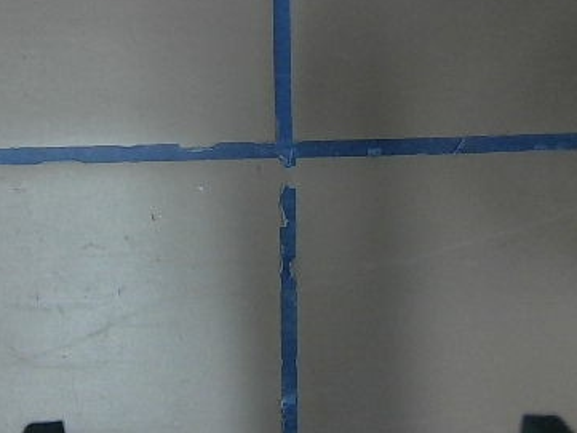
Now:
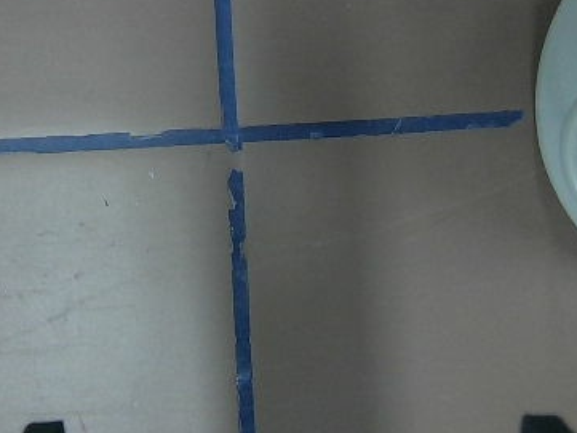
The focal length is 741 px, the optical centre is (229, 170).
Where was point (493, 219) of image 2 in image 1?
[557, 246]
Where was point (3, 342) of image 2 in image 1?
[42, 356]
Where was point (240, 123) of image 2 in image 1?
[295, 138]
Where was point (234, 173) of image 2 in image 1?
[286, 189]
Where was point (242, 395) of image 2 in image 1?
[286, 419]
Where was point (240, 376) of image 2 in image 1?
[285, 399]
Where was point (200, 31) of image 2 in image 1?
[257, 40]
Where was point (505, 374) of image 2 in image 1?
[562, 407]
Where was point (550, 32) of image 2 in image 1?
out of view
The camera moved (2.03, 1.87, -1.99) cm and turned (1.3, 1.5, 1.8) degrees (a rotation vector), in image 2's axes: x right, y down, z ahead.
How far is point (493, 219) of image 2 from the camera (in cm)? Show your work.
Match in image 1: (557, 246)
Lens distortion: small
Without the rotation = (557, 246) rotated by (-1.3, -1.5, -1.8) degrees = (537, 252)
Shift in x = 537 - 493 = 44 px
Pixels from centre = 537 - 229 = 308 px
Depth = (focal length × move right - pixels from centre × move ahead) / shift = (741 × 2.03 - 308 × (-1.99)) / 44 = (1504.23 - (-612.92)) / 44 = 2117.15 / 44 = 48.1 cm
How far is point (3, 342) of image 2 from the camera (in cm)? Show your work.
Match in image 1: (42, 356)
Lens distortion: small
Without the rotation = (42, 356) rotated by (-1.3, -1.5, -1.8) degrees = (26, 382)
Shift in y = 382 - 342 = 40 px
Pixels from centre = 382 - 170 = 212 px
Depth = (focal length × move down - pixels from centre × move ahead) / shift = (741 × 1.87 - 212 × (-1.99)) / 40 = (1385.67 - (-421.88)) / 40 = 1807.55 / 40 = 45.2 cm
